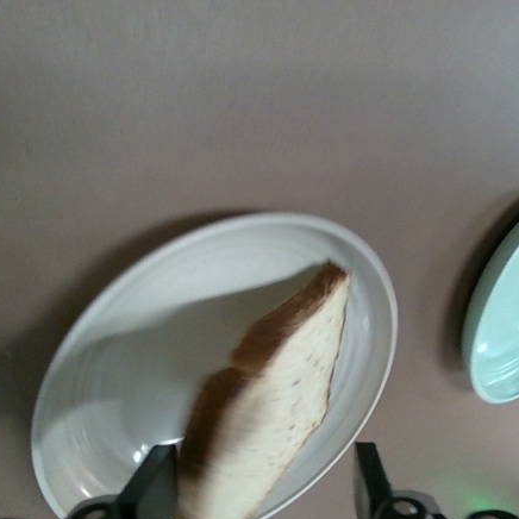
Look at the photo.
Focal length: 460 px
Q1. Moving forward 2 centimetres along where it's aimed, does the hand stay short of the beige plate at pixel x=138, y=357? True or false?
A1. true

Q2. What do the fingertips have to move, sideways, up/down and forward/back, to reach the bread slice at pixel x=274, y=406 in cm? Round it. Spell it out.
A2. right zero centimetres, then up two centimetres, then forward one centimetre

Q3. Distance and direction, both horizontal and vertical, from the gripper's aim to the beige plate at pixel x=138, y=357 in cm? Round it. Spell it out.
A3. left six centimetres, then up three centimetres

